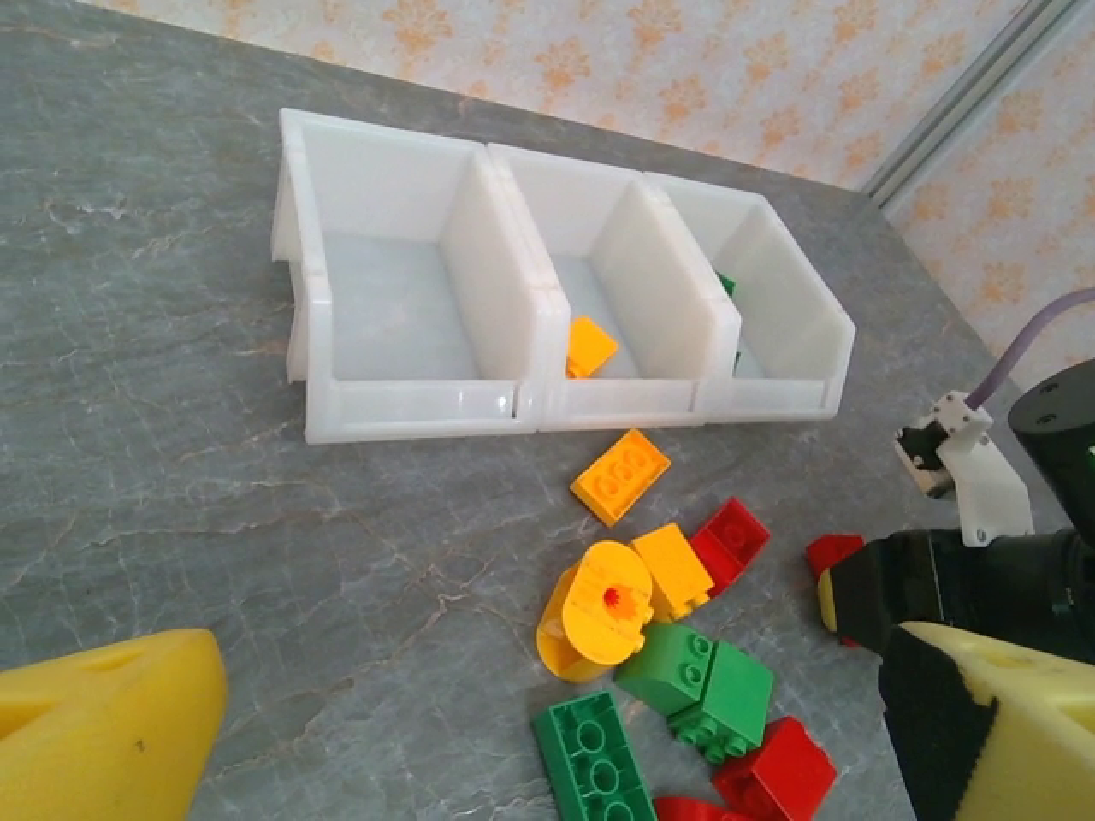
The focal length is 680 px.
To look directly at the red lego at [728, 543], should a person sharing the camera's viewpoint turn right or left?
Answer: Right
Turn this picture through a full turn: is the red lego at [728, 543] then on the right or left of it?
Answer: Right
